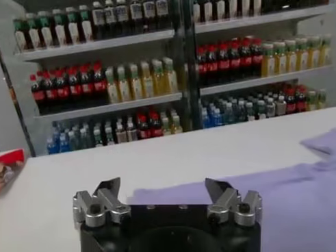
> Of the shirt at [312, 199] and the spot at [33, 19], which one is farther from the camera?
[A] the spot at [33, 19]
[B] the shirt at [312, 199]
[A]
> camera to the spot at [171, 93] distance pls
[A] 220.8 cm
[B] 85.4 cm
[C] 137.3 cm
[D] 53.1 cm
[C]
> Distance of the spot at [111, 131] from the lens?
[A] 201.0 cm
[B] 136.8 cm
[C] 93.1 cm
[B]
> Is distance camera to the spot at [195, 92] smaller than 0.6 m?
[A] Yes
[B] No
[B]
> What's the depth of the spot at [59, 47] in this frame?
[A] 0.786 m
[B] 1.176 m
[B]
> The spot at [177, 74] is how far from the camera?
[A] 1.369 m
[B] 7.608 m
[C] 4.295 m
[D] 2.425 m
[A]
